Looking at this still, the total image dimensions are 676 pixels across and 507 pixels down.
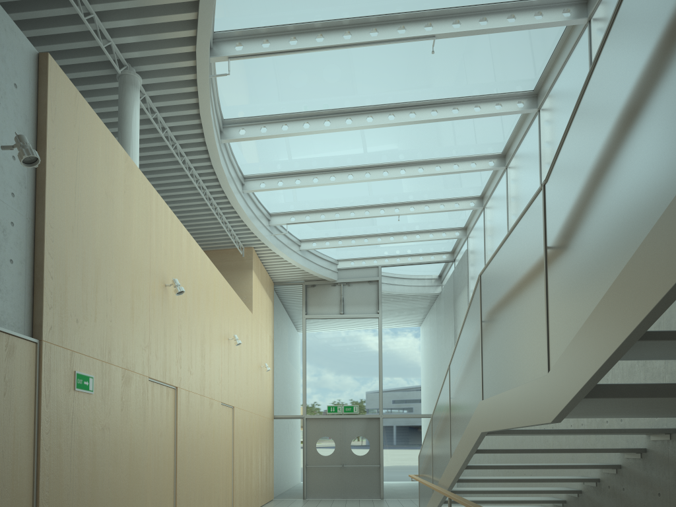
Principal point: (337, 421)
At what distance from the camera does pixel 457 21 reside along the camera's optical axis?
6180 mm

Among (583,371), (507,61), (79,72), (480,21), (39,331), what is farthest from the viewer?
(507,61)

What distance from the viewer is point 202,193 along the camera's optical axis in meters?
8.64

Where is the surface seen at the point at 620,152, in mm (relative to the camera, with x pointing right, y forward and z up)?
(1042, 2066, 989)

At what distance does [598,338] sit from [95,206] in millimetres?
4190

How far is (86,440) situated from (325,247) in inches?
379

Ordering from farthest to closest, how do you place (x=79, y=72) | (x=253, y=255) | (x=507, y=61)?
(x=253, y=255) > (x=507, y=61) > (x=79, y=72)

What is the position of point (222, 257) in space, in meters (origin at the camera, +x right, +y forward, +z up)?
(-2.43, 11.81, 3.46)

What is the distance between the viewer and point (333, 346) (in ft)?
48.0

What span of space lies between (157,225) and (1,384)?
328 centimetres

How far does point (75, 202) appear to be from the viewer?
14.3 feet

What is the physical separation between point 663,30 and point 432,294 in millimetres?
13072

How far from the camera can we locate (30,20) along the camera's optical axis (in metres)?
5.23

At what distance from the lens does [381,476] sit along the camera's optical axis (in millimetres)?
14379

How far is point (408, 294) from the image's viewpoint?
14.6m

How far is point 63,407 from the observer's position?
4148 millimetres

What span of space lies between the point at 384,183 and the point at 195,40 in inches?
205

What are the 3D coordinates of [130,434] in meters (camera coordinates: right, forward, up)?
(-1.99, 5.37, -0.12)

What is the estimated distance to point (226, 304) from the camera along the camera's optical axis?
9.38 m

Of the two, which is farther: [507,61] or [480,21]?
[507,61]

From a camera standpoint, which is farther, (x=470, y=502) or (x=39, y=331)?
(x=470, y=502)

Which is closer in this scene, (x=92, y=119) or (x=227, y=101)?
(x=92, y=119)

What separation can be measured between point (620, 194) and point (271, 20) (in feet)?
18.2
